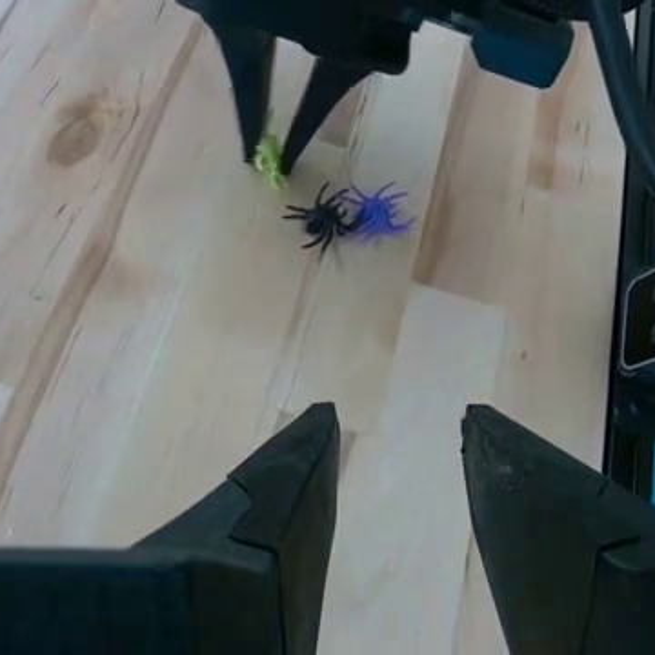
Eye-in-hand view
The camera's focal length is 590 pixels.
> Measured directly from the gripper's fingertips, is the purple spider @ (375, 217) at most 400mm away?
Yes.
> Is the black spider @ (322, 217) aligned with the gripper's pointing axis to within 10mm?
No.
